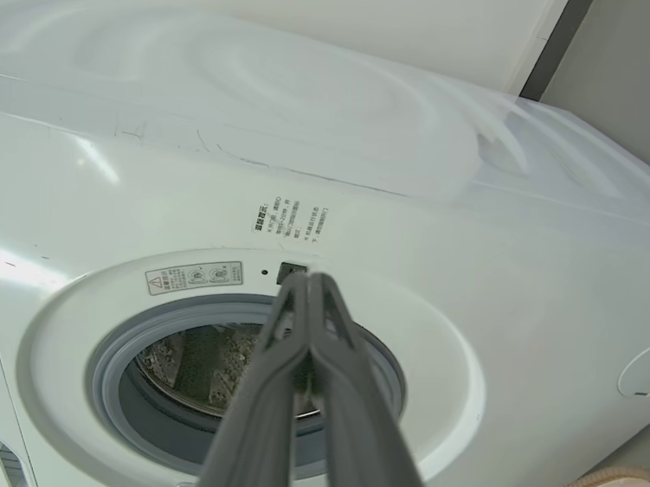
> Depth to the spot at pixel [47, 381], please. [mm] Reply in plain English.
I'd estimate 418 millimetres.
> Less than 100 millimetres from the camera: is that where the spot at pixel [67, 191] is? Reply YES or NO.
NO
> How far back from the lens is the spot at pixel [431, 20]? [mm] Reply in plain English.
It's 786 millimetres away.
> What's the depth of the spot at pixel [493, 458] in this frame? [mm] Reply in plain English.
Its depth is about 519 millimetres.
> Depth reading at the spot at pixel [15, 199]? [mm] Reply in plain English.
It's about 280 millimetres away.
